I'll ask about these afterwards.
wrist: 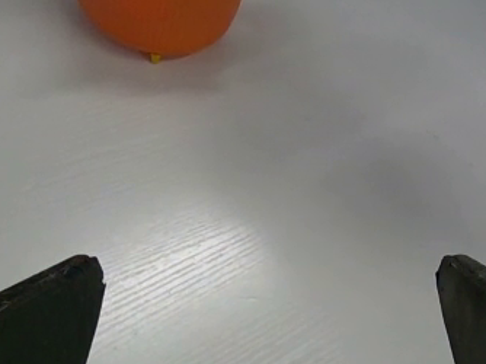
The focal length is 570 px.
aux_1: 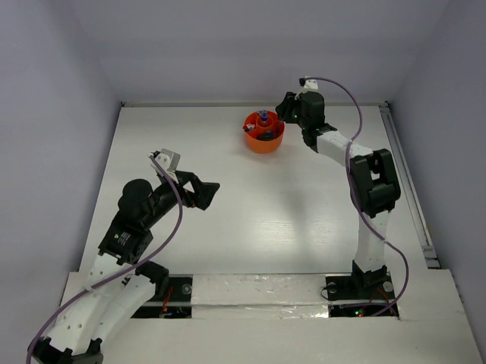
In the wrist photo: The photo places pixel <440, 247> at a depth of 0.493 m.
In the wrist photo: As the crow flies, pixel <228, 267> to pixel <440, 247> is 0.196 m.
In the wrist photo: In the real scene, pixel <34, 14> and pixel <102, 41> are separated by 0.060 m, point to point.
